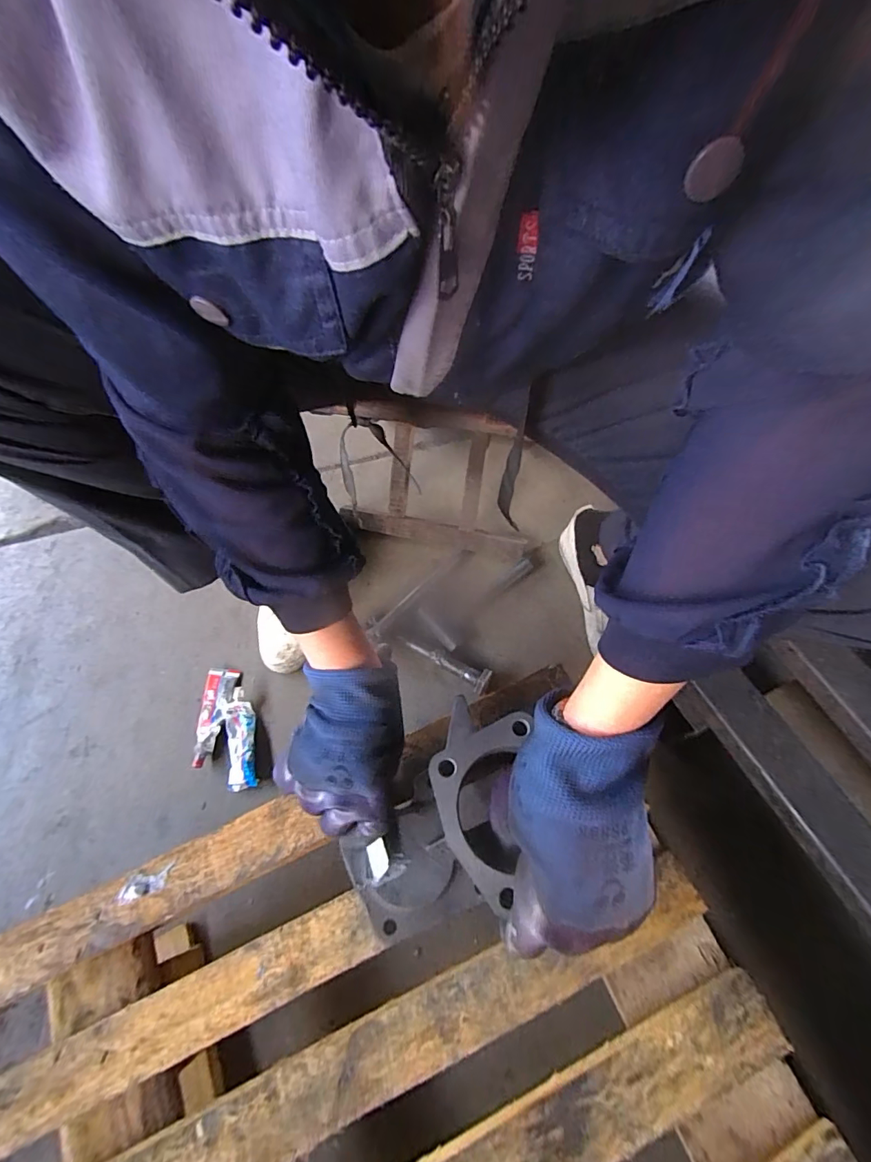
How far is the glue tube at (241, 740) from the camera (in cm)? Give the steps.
Edge pixels: (239, 687), (241, 792)
Actual span ≈ 12.8 cm
Apparent span = √((241 − 239)² + (792 − 687)²) = 105 px
Focal length ≈ 470 px
Distance = focal length × actual span ÷ apparent span = 470 × 12.8 ÷ 105 = 57.3 cm
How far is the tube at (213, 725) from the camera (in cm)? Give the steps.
Edge pixels: (229, 669), (192, 767)
Actual span ≈ 13.3 cm
Apparent span = √((229 − 192)² + (767 − 669)²) = 105 px
Distance = focal length × actual span ÷ apparent span = 470 × 13.3 ÷ 105 = 59.5 cm
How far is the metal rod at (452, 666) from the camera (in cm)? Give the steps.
Edge pixels: (404, 637), (486, 692)
Actual span ≈ 12.5 cm
Apparent span = √((486 − 404)² + (692 − 637)²) = 99 px
Distance = focal length × actual span ÷ apparent span = 470 × 12.5 ÷ 99 = 59.3 cm
